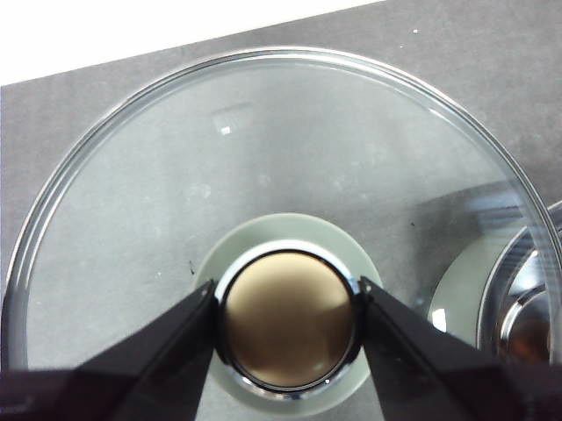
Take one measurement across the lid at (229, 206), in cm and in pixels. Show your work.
True size ≈ 21.0 cm
Opposite edges: (32, 209), (541, 203)
Size in the image = √((541 − 32)² + (209 − 203)²) = 509 px
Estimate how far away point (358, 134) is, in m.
0.46
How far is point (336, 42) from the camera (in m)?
0.51
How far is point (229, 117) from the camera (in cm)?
47.2
